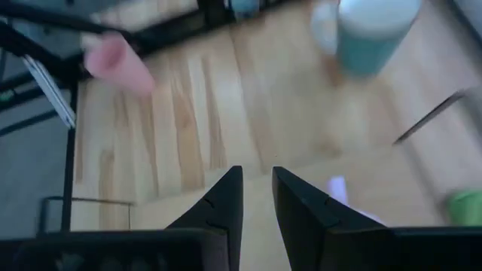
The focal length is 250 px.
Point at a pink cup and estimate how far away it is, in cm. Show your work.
Pixel: (113, 62)
Opposite edges: (109, 81), (136, 54)
Size in the image = √((136 − 109)² + (81 − 54)²) = 38 px
True size ≈ 6.8 cm
Distance = focal length × true size ÷ size in the image = 250 × 6.8 ÷ 38 = 44.7 cm
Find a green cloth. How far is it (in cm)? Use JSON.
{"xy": [464, 202], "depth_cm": 30.0}
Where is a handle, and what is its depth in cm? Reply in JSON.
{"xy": [324, 15], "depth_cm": 45.5}
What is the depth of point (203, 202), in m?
0.071
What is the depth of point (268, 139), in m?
0.404
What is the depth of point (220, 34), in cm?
50.6
